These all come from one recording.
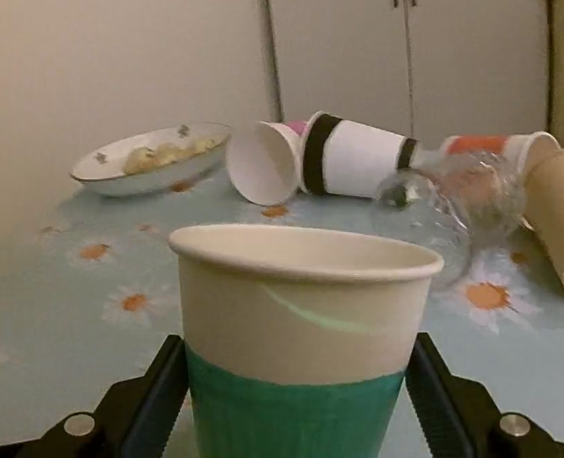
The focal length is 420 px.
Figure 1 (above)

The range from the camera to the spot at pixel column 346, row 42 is one hundred forty-two centimetres.
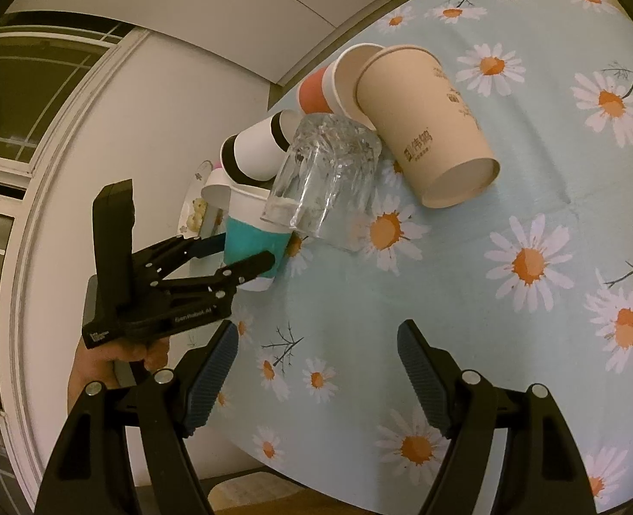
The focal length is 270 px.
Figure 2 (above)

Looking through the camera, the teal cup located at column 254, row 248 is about twenty-three centimetres away.
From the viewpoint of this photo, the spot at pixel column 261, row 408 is twenty-six centimetres away.
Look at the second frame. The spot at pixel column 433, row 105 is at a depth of eleven centimetres.
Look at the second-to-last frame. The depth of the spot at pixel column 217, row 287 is nine centimetres.
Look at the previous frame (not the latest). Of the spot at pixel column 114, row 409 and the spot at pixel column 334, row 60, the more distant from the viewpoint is the spot at pixel column 334, row 60.
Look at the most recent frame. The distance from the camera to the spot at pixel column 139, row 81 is seventy-four centimetres.
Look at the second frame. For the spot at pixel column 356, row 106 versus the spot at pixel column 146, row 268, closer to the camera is the spot at pixel column 356, row 106.
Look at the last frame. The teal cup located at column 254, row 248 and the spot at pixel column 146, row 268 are ten centimetres apart.
